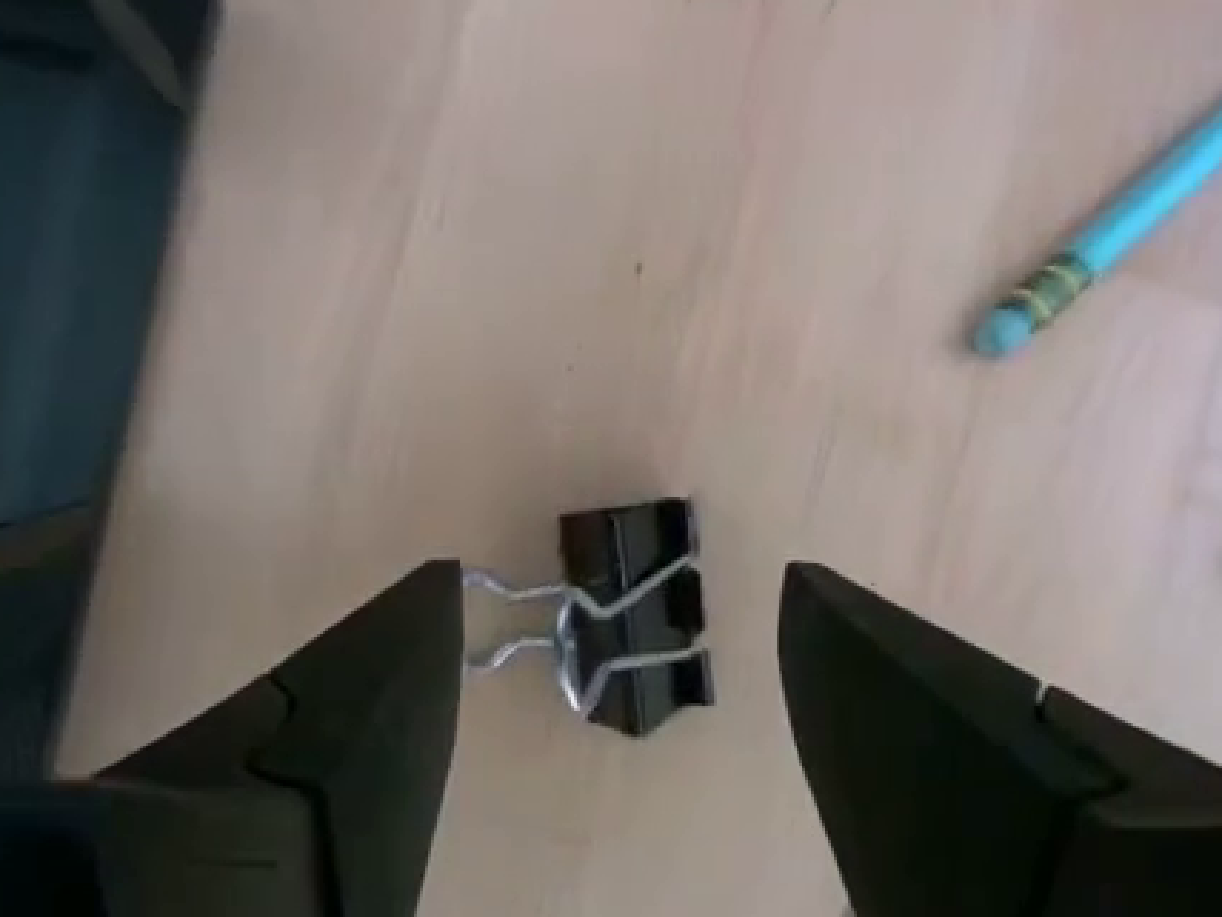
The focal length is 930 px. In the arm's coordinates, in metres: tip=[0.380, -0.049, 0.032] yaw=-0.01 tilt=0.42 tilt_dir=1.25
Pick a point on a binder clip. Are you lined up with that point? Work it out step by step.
Binder clip: at (623, 641)
Going straight down, the gripper lands at: (549, 580)
Offset right in the picture: about 0.010 m
Offset up in the picture: about -0.010 m
Picture right, in the arm's axes = (cos(yaw), sin(yaw)) = (cos(-0.01), sin(-0.01)) = (1.000, -0.010)
Picture up, in the arm's axes = (-sin(yaw), cos(yaw)) = (0.010, 1.000)
Move = offset right * picture right + offset up * picture up = 0.010 * (1.000, -0.010) + (-0.010) * (0.010, 1.000) = (0.010, -0.010) m
Target = tip + move = (0.380, -0.049) + (0.010, -0.010) = (0.390, -0.059) m
Distance to move = sqrt(0.010^2 + (-0.010)^2) = 0.014 m
Lined up (within 0.02 m)? 0.014 < 0.02, so yes
